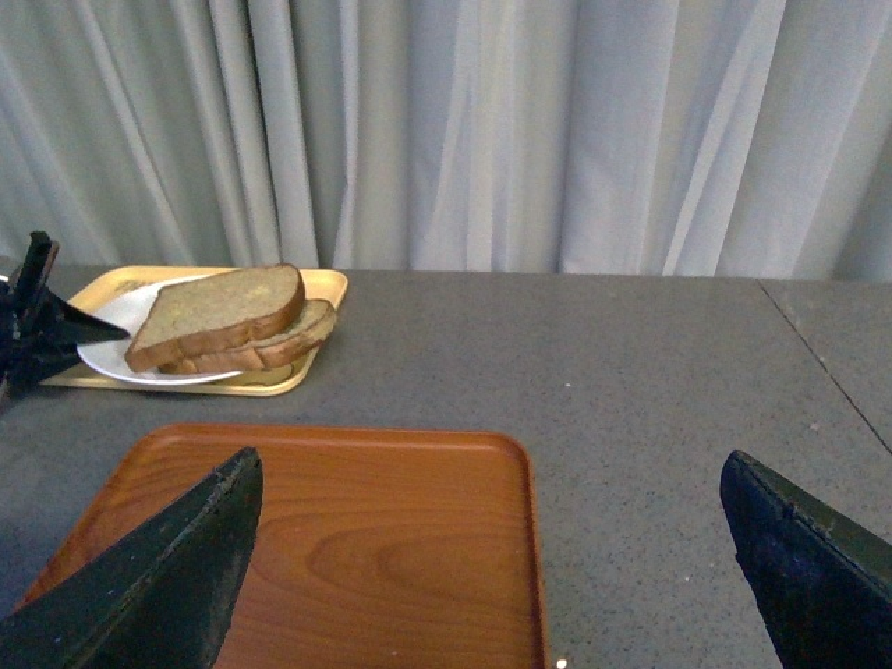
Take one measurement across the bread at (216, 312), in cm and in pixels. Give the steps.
Actual size ~ 14.8 cm
Opposite edges: (137, 333), (304, 289)
Size in pixels = sqrt((304 - 137)**2 + (333 - 289)**2) = 173 px
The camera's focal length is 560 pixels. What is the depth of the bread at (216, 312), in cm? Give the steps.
Depth = focal length * actual size / size in pixels = 560 * 14.8 / 173 = 47.9 cm
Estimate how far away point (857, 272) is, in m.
0.649
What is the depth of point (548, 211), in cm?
64.8
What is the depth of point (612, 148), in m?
0.565
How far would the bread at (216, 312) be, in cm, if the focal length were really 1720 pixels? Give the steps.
Depth = focal length * actual size / size in pixels = 1720 * 14.8 / 173 = 147.1 cm
